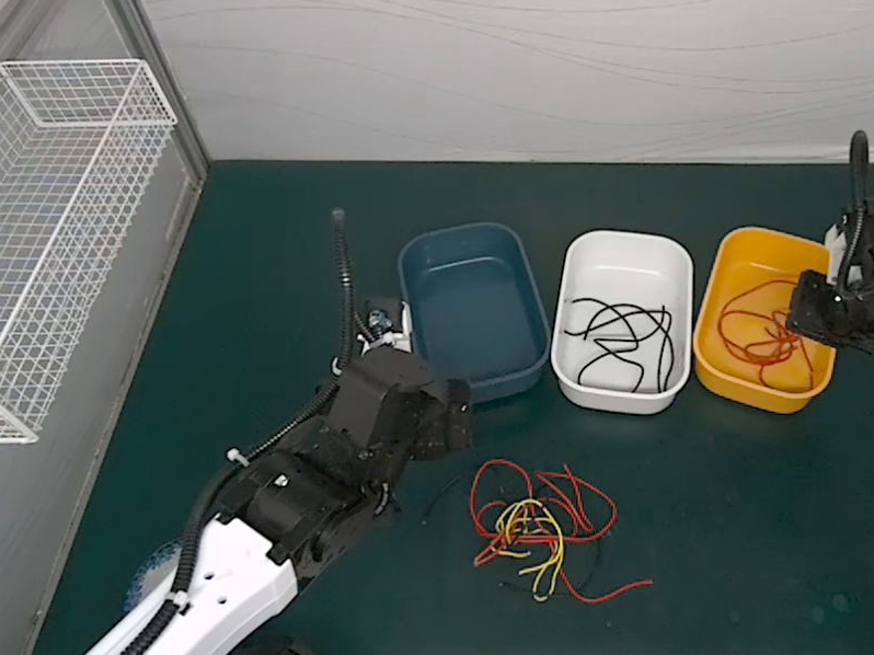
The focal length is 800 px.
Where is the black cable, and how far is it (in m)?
(618, 330), 1.042 m
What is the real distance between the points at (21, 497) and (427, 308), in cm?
48.4
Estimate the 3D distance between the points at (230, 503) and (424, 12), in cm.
72.0
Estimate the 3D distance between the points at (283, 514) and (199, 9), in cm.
75.6
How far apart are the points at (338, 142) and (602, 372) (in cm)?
55.9
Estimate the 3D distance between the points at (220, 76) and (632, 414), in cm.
74.0
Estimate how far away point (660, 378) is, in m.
0.951
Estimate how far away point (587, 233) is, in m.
1.058
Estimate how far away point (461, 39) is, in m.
1.095
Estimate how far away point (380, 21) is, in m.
1.073
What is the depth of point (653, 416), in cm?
96.2
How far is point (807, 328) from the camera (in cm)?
85.3
